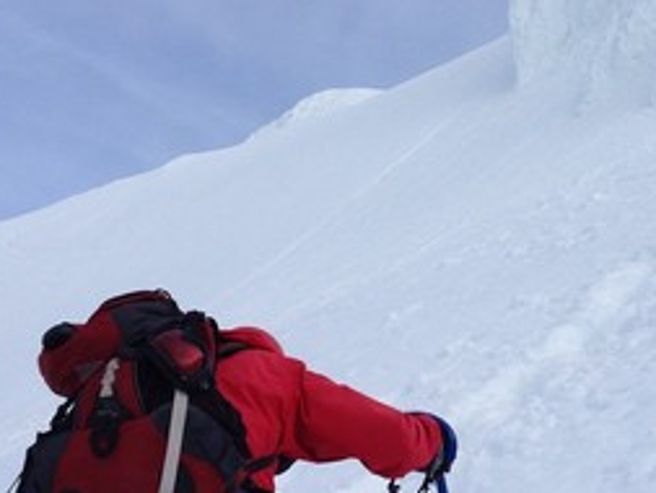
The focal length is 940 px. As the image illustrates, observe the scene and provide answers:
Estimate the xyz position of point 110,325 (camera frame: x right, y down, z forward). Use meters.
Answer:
(-0.56, 0.21, 2.61)

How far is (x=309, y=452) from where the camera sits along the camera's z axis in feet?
8.85

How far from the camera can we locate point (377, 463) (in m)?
2.74

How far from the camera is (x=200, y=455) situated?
236 centimetres

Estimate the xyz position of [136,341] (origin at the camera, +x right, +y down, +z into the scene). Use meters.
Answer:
(-0.47, 0.24, 2.49)

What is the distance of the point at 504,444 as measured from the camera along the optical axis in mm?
4965

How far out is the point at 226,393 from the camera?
2.50 meters

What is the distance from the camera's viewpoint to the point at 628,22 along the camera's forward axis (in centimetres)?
2267

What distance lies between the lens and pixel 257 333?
9.06 feet

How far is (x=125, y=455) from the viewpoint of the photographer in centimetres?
237

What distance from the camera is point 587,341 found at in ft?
20.0

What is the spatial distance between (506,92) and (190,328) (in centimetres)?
2543

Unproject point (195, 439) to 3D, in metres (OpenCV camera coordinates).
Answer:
(-0.32, 0.47, 2.37)

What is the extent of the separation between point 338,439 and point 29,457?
0.79 meters
